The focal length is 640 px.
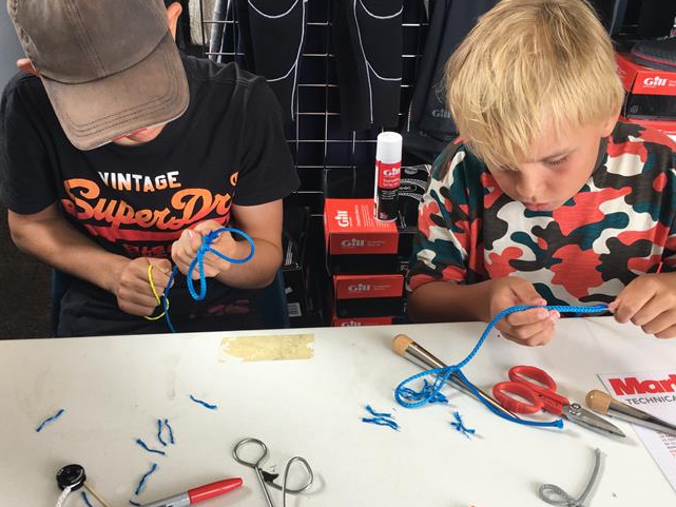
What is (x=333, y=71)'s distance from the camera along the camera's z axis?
6.88 feet

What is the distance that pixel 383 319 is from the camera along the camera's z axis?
6.07 ft

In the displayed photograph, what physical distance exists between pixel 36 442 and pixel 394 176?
1138mm

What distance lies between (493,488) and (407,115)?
1619 mm

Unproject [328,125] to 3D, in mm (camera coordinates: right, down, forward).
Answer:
(-32, -429, 2183)

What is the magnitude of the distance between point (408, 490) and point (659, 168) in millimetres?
710

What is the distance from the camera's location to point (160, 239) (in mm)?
1268

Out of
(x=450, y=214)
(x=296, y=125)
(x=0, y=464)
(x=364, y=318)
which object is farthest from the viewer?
(x=296, y=125)

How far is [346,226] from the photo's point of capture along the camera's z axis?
5.77 feet

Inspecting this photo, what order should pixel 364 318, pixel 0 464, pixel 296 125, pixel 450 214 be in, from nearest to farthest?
pixel 0 464 → pixel 450 214 → pixel 364 318 → pixel 296 125

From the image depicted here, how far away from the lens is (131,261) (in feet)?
3.84

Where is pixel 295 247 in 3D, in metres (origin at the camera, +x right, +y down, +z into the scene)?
(-0.14, -0.02, 2.07)

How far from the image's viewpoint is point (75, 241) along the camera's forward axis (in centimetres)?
124

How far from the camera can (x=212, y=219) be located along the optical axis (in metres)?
1.26

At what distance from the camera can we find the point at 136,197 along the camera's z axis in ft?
3.98

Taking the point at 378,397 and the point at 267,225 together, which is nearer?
the point at 378,397

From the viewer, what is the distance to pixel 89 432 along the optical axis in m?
0.82

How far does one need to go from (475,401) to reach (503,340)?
137mm

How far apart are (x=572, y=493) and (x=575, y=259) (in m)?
0.51

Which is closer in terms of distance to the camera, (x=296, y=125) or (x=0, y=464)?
(x=0, y=464)

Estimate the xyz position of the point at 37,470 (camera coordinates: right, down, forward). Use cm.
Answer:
(-37, 26, 77)

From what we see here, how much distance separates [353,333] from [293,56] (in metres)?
1.17

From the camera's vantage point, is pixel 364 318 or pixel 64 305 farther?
pixel 364 318
